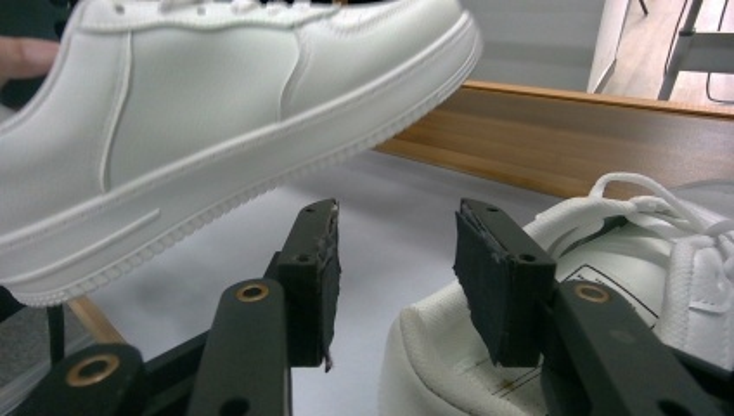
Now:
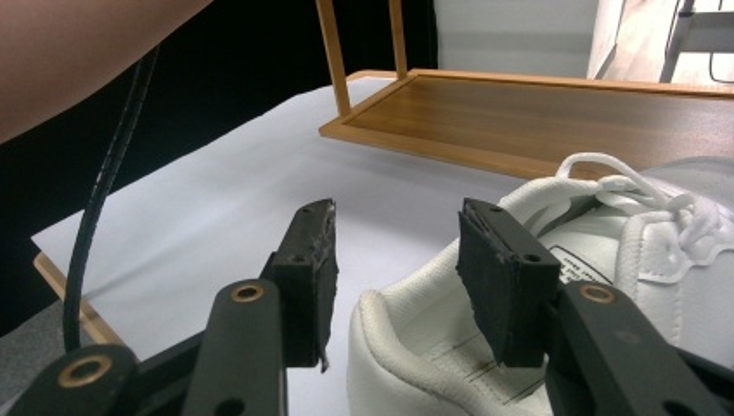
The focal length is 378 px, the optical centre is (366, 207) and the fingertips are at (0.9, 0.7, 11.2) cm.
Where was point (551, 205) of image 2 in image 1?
[584, 224]
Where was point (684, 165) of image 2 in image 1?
[708, 187]
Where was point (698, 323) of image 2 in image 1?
out of view
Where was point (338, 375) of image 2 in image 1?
[365, 382]
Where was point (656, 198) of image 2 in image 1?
[692, 221]
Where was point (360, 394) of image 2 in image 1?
[401, 410]
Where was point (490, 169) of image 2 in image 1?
[504, 180]
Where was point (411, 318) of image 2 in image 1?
[440, 333]
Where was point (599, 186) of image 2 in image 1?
[634, 207]
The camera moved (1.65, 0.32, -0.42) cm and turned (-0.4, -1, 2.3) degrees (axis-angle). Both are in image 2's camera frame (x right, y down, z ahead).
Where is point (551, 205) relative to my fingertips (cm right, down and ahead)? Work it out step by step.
Match in image 1: (584, 224)
Lens distortion: small
Corrected for the turn = (584, 224) rotated by (0.4, 1, -2.3) degrees = (593, 213)
Shift in x = 593 − 551 = 42 px
Pixels from centre = 593 − 366 = 227 px
Depth = (focal length × move right − pixels from centre × move ahead) / shift = (378 × 1.65 − 227 × (-0.42)) / 42 = (623.7 − (-95.34)) / 42 = 719.04 / 42 = 17.1 cm
Right of the camera = (x − centre x) × depth / focal length = (551 − 366) × 17.1 / 378 = 8.4 cm
Down from the camera = (y − centre y) × depth / focal length = (205 − 207) × 17.1 / 378 = -0.1 cm
From the fingertips = (right, down, depth) − fingertips = (8.4, -0.1, 17.1) − (0.9, 0.7, 11.2) = (7.5, -0.8, 5.9) cm
Between the fingers? no
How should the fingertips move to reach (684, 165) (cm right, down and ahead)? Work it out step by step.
Match in image 1: (708, 187)
Lens distortion: small
Corrected for the turn = (708, 187) rotated by (0.4, 1, -2.3) degrees = (719, 170)
Shift in x = 719 − 684 = 35 px
Pixels from centre = 719 − 366 = 353 px
Depth = (focal length × move right − pixels from centre × move ahead) / shift = (378 × 1.65 − 353 × (-0.42)) / 35 = (623.7 − (-148.26)) / 35 = 771.96 / 35 = 22.1 cm
Right of the camera ≈ 18.8 cm
Down from the camera ≈ -2.5 cm
From the fingertips = (right, down, depth) − fingertips = (18.8, -2.5, 22.1) − (0.9, 0.7, 11.2) = (17.9, -3.2, 10.9) cm
Between the fingers? no
